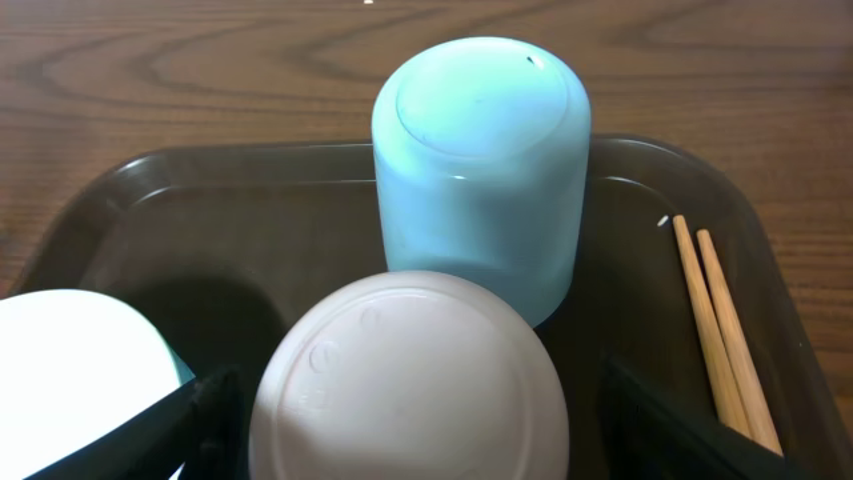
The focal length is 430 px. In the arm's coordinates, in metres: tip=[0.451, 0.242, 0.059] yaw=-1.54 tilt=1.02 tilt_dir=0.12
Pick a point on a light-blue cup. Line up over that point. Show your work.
Light-blue cup: at (481, 111)
Where the gripper would land: (421, 397)
Gap right in the image: about 0.018 m
Gap up in the image: about 0.061 m
Image right, in the arm's axes = (cos(yaw), sin(yaw)) = (cos(-1.54), sin(-1.54)) = (0.031, -1.000)
Image up, in the arm's axes = (-sin(yaw), cos(yaw)) = (1.000, 0.031)
Move = gap right * image right + gap up * image up = 0.018 * (0.031, -1.000) + 0.061 * (1.000, 0.031) = (0.062, -0.016) m
Goal = tip + move = (0.451, 0.242) + (0.062, -0.016) = (0.513, 0.226) m
Length of the move = sqrt(0.062^2 + (-0.016)^2) = 0.064 m
Lined up to begin with (within 0.02 m)? 0.064 >= 0.02, so no
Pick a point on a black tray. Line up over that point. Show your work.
Black tray: at (220, 234)
Where the gripper would land: (421, 397)
Gap right in the image: about -0.103 m
Gap up in the image: about 0.088 m
Image right, in the arm's axes = (cos(yaw), sin(yaw)) = (cos(-1.54), sin(-1.54)) = (0.031, -1.000)
Image up, in the arm's axes = (-sin(yaw), cos(yaw)) = (1.000, 0.031)
Move = gap right * image right + gap up * image up = -0.103 * (0.031, -1.000) + 0.088 * (1.000, 0.031) = (0.085, 0.106) m
Goal = tip + move = (0.451, 0.242) + (0.085, 0.106) = (0.536, 0.348) m
Length of the move = sqrt(0.085^2 + 0.106^2) = 0.136 m
Lined up to begin with (within 0.02 m)? 0.136 >= 0.02, so no
